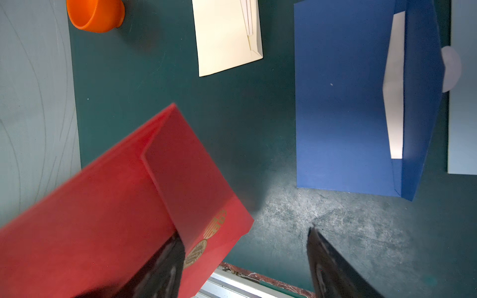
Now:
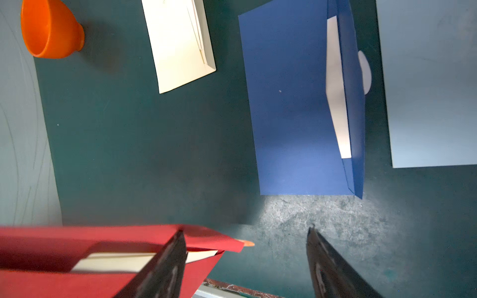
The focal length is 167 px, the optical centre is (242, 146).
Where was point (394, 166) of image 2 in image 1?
[449, 172]
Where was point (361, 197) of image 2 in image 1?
[410, 200]
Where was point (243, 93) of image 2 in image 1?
[289, 83]
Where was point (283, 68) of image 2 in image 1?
[337, 62]
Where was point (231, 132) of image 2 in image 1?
[272, 122]
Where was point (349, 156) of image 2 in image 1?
[399, 156]
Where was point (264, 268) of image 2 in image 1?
[291, 260]
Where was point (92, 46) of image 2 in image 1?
[132, 23]
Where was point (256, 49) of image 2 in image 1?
[310, 39]
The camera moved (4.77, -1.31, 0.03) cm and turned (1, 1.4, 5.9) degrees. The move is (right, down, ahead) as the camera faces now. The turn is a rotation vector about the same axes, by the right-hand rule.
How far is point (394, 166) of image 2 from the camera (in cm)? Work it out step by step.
Same point in image 1: (449, 172)
Lens distortion: small
With the camera's turn undone = (449, 172) rotated by (-1, -1.4, -5.9) degrees = (441, 154)
Disparity in x = 441 − 394 = 47 px
Pixels from centre = 441 − 242 = 199 px
Depth = (focal length × move right − pixels from centre × move ahead) / disparity = (167 × 4.77 − 199 × 0.03) / 47 = (796.59 − 5.97) / 47 = 790.62 / 47 = 16.8 cm
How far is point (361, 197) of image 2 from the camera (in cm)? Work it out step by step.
Same point in image 1: (410, 200)
Lens distortion: small
With the camera's turn undone = (410, 200) rotated by (-1, -1.4, -5.9) degrees = (407, 185)
Disparity in x = 407 − 361 = 46 px
Pixels from centre = 407 − 242 = 165 px
Depth = (focal length × move right − pixels from centre × move ahead) / disparity = (167 × 4.77 − 165 × 0.03) / 46 = (796.59 − 4.95) / 46 = 791.64 / 46 = 17.2 cm
